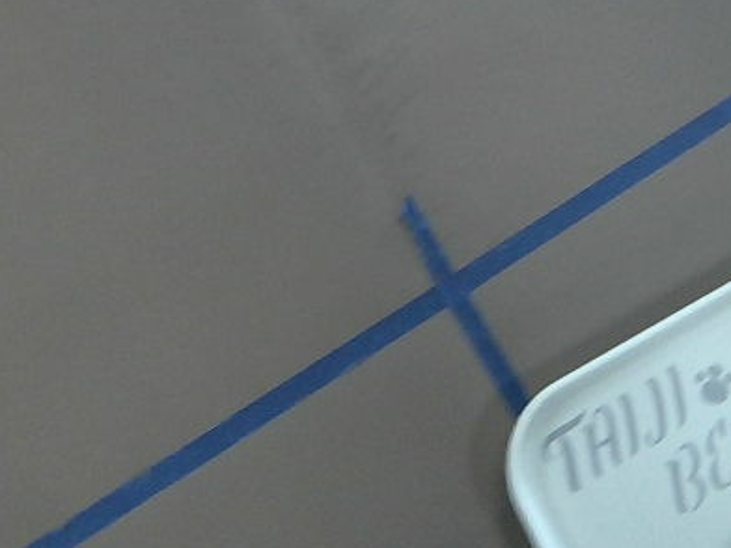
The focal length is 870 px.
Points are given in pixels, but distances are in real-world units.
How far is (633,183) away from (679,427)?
0.102 metres

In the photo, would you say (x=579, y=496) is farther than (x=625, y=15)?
No

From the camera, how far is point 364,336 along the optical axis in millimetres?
344

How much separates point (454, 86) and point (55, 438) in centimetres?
20.6

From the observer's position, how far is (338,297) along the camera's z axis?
0.344m

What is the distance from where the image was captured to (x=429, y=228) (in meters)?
0.349

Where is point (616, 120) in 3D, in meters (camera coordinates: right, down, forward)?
(0.106, -0.065, 0.359)

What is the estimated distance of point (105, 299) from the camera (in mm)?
339

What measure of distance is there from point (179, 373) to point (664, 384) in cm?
19.1

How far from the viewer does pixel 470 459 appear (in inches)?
13.45

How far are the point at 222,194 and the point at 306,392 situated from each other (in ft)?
0.276

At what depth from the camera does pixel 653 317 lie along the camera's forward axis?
351 millimetres

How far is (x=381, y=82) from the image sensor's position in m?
0.354

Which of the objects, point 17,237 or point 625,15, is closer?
point 17,237

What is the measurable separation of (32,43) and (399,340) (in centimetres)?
18.5

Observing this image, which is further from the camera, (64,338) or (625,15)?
(625,15)

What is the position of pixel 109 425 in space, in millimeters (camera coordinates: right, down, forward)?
(-95, 56, 335)

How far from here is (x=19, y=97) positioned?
344mm

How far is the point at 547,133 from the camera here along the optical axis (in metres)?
0.356

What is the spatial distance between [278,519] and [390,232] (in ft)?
0.387

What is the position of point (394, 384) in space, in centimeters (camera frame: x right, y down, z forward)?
(1.2, 4.3, 34.2)
